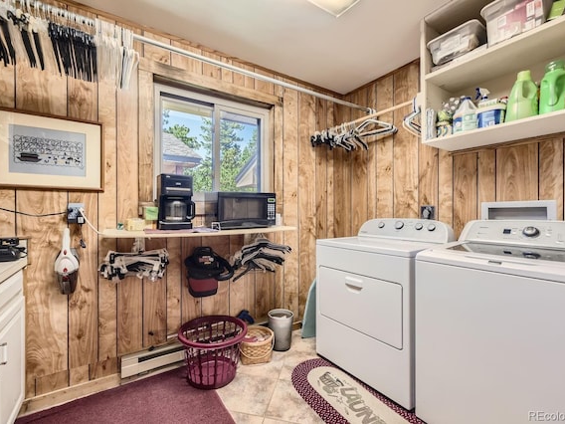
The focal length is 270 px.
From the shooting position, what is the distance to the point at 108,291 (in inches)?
67.6

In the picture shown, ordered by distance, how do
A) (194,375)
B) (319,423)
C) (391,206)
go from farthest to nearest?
(391,206), (194,375), (319,423)

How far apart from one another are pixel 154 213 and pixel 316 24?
5.55ft

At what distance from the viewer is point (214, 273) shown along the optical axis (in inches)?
73.5

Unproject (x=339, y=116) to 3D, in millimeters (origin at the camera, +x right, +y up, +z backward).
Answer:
(613, 1030, -2901)

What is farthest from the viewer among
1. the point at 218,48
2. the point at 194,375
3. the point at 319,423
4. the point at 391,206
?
the point at 391,206

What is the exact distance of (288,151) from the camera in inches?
100

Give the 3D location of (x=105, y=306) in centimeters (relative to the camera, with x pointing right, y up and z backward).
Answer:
(-116, -62, -171)

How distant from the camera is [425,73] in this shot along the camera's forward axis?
179 centimetres

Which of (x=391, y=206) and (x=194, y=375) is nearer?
(x=194, y=375)

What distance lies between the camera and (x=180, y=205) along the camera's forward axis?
5.86 feet

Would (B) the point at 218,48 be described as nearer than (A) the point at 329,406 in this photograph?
No

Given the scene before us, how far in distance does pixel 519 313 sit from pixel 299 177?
1.87 metres

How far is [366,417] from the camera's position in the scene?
1.45 m

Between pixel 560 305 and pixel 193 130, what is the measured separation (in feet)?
7.73

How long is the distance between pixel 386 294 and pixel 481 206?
973mm

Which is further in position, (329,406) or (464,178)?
(464,178)

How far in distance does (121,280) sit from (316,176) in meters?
1.92

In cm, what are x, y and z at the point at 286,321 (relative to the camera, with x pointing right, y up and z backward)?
(3, -90, -218)

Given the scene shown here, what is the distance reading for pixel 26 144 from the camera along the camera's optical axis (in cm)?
147

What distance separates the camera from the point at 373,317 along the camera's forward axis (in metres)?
1.65

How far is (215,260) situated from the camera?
1.96 m

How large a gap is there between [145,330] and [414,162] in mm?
2469
